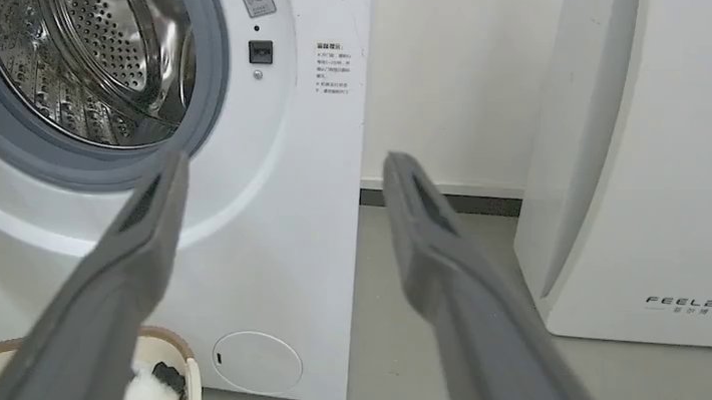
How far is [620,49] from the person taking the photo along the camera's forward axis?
595 mm

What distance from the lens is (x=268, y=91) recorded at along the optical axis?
0.452 m

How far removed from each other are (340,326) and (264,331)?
9.0 centimetres

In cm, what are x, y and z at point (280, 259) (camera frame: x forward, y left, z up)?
(53.5, 8.2, -6.3)

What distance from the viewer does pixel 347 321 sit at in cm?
57.9

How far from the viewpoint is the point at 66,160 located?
52.1 cm

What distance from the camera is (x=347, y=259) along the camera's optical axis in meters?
0.533

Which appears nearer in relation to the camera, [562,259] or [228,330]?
[228,330]

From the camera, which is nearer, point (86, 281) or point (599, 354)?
point (86, 281)

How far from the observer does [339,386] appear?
25.18 inches

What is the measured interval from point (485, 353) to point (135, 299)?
54 mm

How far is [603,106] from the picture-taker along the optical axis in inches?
25.21

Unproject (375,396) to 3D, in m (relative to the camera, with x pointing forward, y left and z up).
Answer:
(0.710, -0.023, -0.262)

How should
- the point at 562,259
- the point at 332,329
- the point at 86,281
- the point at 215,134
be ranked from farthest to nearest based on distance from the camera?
the point at 562,259
the point at 332,329
the point at 215,134
the point at 86,281

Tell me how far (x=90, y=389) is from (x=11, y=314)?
27.31 inches

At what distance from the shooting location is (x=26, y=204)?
20.94 inches

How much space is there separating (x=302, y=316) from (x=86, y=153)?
0.313 metres

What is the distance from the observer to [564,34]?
0.709 m

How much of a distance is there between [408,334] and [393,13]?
0.539 metres

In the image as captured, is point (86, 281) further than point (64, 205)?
No

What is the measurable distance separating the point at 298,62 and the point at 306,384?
1.347ft

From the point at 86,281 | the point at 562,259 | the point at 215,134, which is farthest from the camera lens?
the point at 562,259

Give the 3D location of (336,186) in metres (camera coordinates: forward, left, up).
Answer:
(0.484, 0.020, 0.013)
